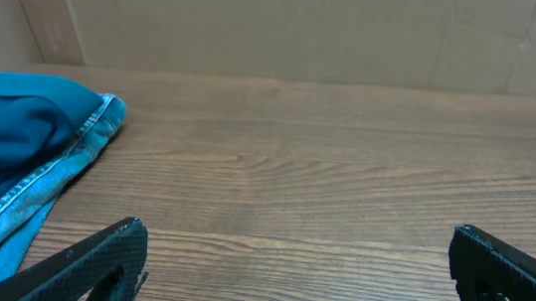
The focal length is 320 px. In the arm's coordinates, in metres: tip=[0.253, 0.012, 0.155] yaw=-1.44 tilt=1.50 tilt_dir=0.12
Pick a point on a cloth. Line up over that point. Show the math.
Cloth: pixel (14, 218)
Going straight down, the gripper lands: below the picture
Error right in the picture ≈ -0.232 m
Error up in the picture ≈ 0.128 m
Picture right, in the arm's axes = (cos(yaw), sin(yaw)) = (cos(-1.44), sin(-1.44)) = (0.130, -0.991)
Picture up, in the arm's axes = (-sin(yaw), cos(yaw)) = (0.991, 0.130)
Move = error right × picture right + error up × picture up = -0.232 × (0.130, -0.991) + 0.128 × (0.991, 0.130) = (0.097, 0.247) m
Target = tip + move = (0.253, 0.012) + (0.097, 0.247) = (0.350, 0.259) m
Distance to move = √(0.097² + 0.247²) = 0.265 m
Lined up already (within 0.02 m)? 0.265 ≥ 0.02, so no
